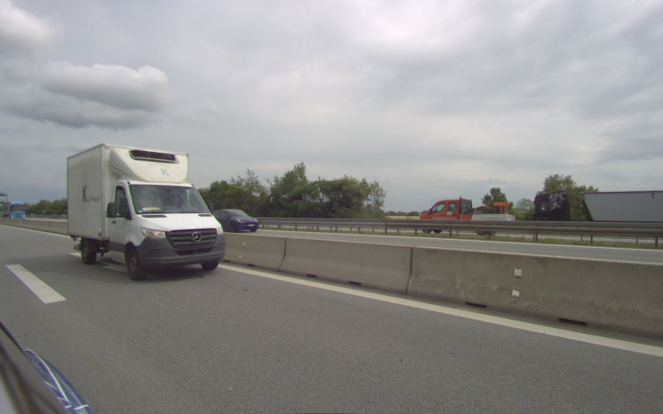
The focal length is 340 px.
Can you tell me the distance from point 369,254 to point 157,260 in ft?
17.1

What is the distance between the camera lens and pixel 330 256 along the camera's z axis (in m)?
7.47

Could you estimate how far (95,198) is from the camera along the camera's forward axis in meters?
9.41

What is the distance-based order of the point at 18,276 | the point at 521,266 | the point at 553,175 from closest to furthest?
1. the point at 521,266
2. the point at 18,276
3. the point at 553,175

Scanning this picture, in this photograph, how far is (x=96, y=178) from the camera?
9.44m

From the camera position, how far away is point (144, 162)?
1016cm

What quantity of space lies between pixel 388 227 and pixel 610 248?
33.7 ft

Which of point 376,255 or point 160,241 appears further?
point 160,241

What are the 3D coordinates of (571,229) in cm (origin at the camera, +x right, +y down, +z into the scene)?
(1035, 98, 1454)

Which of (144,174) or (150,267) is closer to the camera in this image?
(150,267)

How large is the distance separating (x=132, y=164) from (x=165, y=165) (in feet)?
3.45

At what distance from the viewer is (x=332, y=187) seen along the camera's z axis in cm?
6031

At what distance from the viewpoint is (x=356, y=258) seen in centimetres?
699

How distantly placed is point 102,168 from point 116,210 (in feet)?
5.06

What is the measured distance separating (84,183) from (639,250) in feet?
57.9

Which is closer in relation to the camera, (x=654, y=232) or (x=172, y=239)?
(x=172, y=239)

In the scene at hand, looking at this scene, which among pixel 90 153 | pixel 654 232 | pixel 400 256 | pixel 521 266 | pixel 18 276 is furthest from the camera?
pixel 654 232

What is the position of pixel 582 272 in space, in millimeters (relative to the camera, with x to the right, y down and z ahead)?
(3310, 842, 4458)

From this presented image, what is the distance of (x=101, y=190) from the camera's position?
31.0 ft

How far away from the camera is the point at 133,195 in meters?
10.3

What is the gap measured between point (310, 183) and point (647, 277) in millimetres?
73853

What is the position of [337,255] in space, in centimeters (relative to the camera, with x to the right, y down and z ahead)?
(24, 102, 733)

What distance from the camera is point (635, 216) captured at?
26690mm
